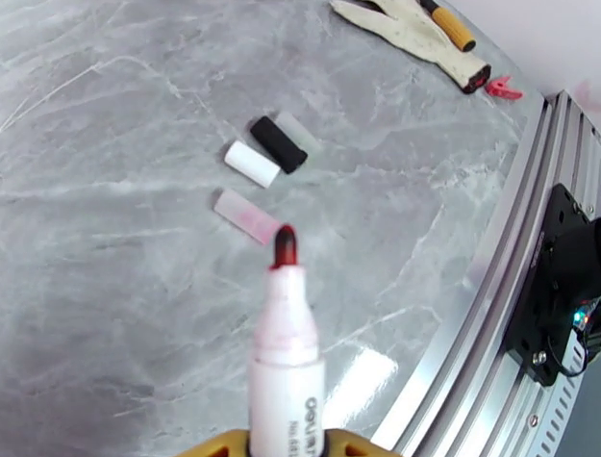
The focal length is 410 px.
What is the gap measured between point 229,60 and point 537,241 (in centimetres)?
29.3

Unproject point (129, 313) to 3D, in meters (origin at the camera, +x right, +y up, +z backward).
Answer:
(-0.089, -0.043, -0.192)

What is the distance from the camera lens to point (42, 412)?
0.157 metres

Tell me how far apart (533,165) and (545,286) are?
0.133 m

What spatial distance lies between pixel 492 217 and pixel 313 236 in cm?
15.9

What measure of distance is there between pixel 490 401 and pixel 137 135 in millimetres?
294

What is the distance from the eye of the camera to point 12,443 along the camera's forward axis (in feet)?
0.472

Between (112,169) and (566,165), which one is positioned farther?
(566,165)

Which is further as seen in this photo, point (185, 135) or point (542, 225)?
point (542, 225)

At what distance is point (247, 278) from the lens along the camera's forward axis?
21.9cm

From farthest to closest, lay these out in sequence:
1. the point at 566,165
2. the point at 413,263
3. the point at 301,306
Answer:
the point at 566,165
the point at 413,263
the point at 301,306

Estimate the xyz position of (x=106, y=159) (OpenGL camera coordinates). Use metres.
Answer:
(-0.114, 0.042, -0.216)

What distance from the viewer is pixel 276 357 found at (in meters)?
0.075

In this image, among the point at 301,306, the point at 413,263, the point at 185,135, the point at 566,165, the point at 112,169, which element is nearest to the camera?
the point at 301,306

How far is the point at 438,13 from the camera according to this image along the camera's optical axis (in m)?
0.354

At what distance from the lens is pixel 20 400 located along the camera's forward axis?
15.5 centimetres

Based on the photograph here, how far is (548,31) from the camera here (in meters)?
0.405

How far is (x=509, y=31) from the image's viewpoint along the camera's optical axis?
44.0cm

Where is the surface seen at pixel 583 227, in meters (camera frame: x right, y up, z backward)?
(0.228, 0.004, -0.262)

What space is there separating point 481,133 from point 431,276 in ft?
0.525

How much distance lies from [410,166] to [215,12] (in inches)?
7.71

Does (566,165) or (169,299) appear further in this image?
(566,165)

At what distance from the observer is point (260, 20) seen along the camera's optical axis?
29.4cm
